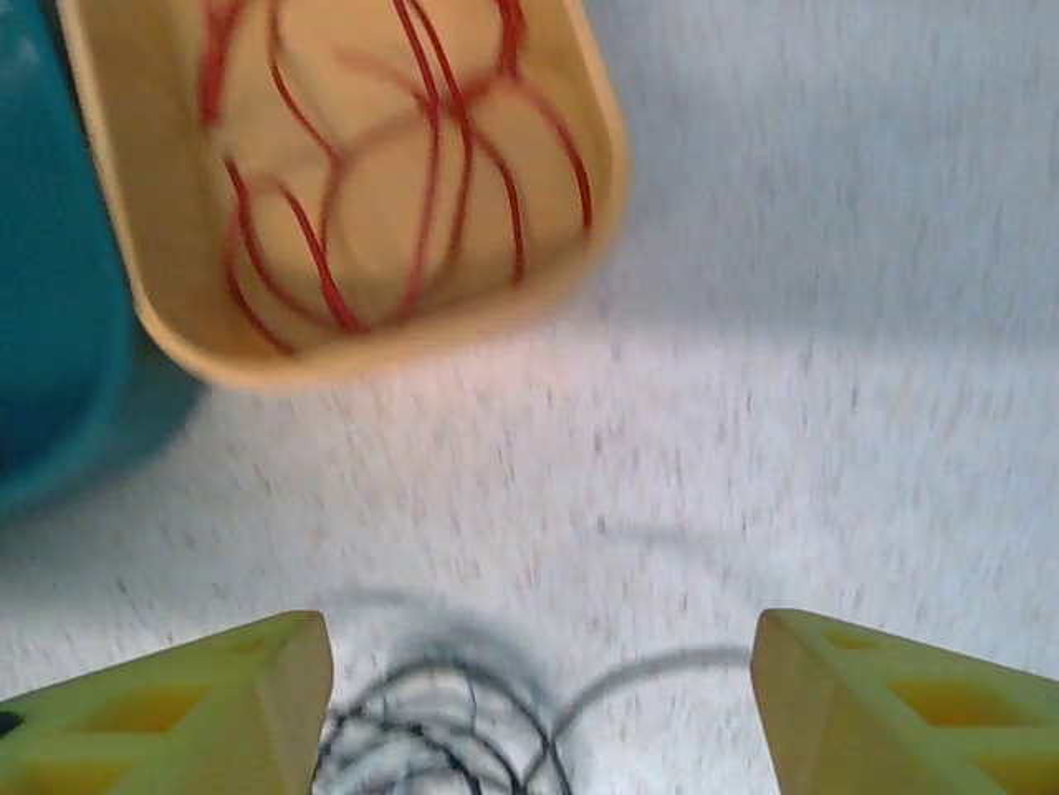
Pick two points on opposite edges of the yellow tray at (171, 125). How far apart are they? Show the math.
Real size: about 16.3 cm
Edge pixels: (106, 193), (626, 193)
Size in pixels = 626 - 106 = 520 px
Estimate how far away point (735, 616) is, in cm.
24.2
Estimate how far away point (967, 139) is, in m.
0.264
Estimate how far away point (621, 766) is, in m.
0.236
